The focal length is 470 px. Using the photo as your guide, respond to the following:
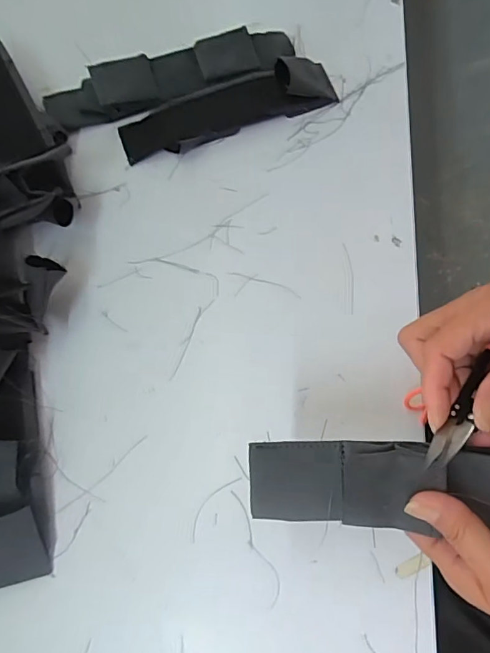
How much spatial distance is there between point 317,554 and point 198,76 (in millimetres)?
426

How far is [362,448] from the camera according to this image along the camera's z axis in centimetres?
24.3

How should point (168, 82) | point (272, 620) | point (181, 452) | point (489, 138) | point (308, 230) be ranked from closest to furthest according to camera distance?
point (272, 620) < point (181, 452) < point (308, 230) < point (168, 82) < point (489, 138)

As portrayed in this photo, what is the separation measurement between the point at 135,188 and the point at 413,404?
1.001 ft

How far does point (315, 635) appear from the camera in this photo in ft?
0.989

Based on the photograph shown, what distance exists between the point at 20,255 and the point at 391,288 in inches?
12.32

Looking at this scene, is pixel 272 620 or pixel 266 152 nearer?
pixel 272 620

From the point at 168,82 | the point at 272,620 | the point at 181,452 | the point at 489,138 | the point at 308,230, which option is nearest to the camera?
the point at 272,620

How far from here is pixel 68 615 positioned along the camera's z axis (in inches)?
13.10

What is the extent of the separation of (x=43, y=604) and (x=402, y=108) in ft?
1.624

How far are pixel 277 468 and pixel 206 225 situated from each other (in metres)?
0.234

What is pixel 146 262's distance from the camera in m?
0.417

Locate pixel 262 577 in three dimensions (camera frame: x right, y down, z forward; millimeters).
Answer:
(13, 174, 318)

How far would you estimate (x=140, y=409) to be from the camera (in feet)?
1.225

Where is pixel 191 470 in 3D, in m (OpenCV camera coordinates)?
(-0.038, 0.107, 0.353)

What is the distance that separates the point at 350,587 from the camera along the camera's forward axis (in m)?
0.307

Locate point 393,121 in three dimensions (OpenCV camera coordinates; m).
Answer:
(0.138, -0.188, 0.429)

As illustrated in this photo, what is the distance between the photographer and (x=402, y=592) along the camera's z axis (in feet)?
0.983

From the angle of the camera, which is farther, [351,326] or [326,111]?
[326,111]

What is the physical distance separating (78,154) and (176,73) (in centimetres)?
11.8

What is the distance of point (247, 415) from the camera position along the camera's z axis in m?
0.358

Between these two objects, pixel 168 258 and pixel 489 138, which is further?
pixel 489 138

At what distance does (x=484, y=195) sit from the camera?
1.227 metres
